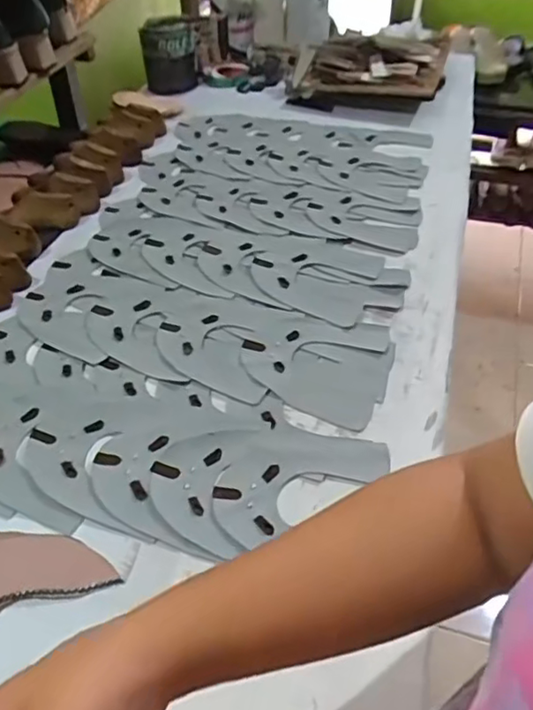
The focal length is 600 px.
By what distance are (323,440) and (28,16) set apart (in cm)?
89.9

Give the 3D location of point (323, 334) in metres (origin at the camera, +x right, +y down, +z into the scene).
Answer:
(0.069, -0.025, 0.726)

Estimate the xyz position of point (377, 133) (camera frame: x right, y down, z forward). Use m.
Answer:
(0.204, -0.408, 1.096)

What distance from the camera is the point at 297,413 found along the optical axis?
644 millimetres

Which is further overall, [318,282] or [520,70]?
[520,70]

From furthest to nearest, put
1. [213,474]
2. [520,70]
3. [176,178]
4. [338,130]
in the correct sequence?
[520,70]
[338,130]
[176,178]
[213,474]

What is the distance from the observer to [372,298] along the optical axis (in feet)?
2.52

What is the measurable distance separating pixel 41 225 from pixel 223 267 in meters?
0.28

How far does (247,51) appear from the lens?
1.36 meters

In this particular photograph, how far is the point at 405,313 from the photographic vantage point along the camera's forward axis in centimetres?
75.0

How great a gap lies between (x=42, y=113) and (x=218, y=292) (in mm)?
887

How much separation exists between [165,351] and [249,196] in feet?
1.18

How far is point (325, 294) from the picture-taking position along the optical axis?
0.78m

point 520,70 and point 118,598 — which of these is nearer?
point 118,598

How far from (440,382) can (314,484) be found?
197 mm

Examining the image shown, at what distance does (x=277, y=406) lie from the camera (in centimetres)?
64.9

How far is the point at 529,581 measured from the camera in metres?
0.23

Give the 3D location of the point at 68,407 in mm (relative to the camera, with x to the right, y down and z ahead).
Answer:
(-215, 56, 658)

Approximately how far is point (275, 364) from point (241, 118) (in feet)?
2.24

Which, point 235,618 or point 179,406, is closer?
point 235,618

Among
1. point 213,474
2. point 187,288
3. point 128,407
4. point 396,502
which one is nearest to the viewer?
point 396,502

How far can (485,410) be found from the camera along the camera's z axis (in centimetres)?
164.6

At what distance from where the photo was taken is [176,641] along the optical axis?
0.904 feet
